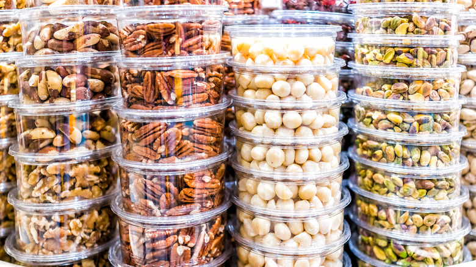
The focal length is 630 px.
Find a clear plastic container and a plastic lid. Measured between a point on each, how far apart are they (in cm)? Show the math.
Clear plastic container: pixel (409, 214), depth: about 66.6 cm
Plastic lid: pixel (290, 251), depth: about 62.2 cm
Offset in the image plane: about 13.4 cm
Depth offset = 66.6 - 62.2 = 4.4 cm
Total distance = sqrt(offset in the image plane^2 + depth offset^2) = sqrt(13.4^2 + 4.4^2) = 14.1 cm
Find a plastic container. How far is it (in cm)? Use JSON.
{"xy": [173, 185], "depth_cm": 61.5}
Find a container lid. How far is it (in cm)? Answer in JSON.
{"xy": [286, 69], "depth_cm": 60.7}
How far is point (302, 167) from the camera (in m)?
0.624
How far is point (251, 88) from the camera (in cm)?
63.5
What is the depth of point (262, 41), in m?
0.621
